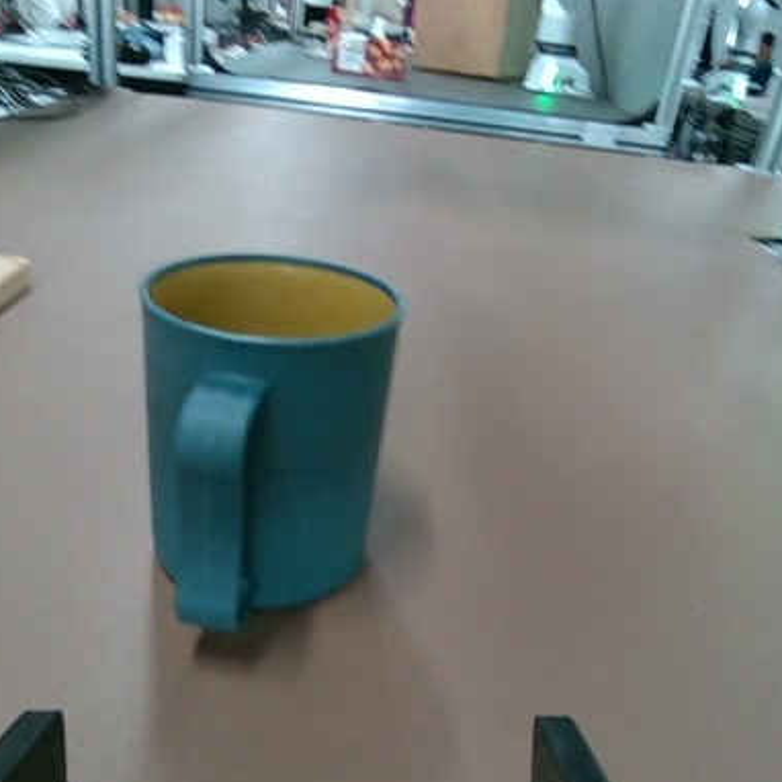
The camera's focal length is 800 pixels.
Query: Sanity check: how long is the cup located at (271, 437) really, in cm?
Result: That's around 11.6 cm.
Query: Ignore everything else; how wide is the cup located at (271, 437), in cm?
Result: 7.1 cm
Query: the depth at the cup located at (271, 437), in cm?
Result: 21.7 cm from the camera.
